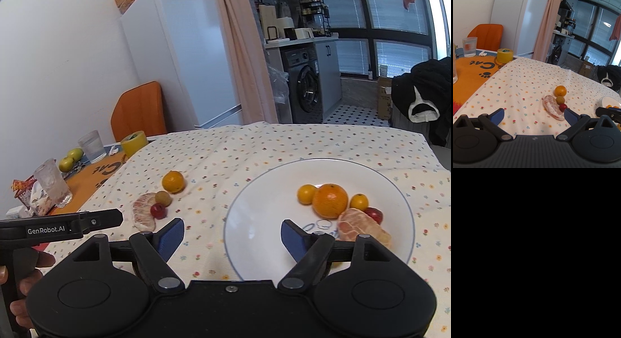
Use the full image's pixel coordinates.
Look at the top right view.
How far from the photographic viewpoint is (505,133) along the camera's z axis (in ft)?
0.204

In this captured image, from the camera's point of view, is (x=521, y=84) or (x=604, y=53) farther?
(x=604, y=53)

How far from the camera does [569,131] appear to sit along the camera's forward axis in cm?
6.5

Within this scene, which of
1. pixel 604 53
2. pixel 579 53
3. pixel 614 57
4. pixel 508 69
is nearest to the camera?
pixel 508 69

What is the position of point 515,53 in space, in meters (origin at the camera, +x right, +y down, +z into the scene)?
(-0.214, -0.305, 0.918)

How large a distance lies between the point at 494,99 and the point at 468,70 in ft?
0.657

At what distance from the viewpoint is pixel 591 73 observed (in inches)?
87.85

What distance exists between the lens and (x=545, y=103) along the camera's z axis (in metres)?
0.246

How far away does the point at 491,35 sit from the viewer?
32.48 inches

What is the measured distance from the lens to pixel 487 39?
0.843 m

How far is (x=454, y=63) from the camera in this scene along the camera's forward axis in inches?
8.43

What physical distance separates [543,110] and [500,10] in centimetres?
112.2

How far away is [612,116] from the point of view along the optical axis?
124 mm

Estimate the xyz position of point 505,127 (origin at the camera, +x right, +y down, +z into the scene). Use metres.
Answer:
(-0.065, 0.090, 0.177)

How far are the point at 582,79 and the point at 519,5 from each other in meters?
0.843

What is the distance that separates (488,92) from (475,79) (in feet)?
0.304

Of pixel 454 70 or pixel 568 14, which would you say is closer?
pixel 454 70
